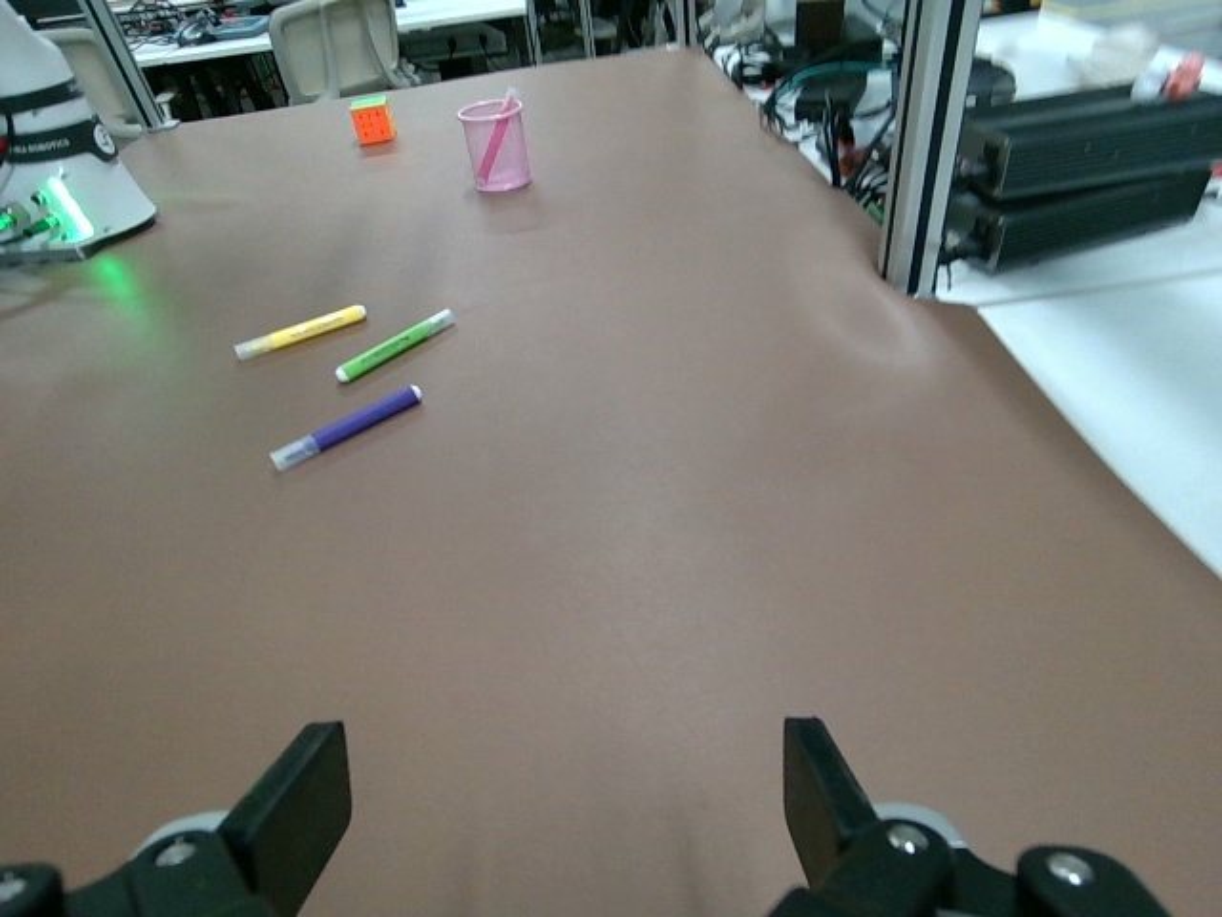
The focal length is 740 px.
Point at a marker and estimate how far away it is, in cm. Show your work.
Pixel: (371, 415)
Endpoints: (273, 463), (421, 392)
Apparent span = √((421 - 273)² + (463 - 392)²) = 164 px
Real span ≈ 13.1 cm
Depth = focal length × real span / apparent span = 740 × 13.1 / 164 = 59.1 cm
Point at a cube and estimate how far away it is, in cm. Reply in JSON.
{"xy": [371, 113], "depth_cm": 126.0}
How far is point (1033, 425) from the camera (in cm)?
53.0
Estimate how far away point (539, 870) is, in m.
0.334
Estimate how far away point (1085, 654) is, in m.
0.387
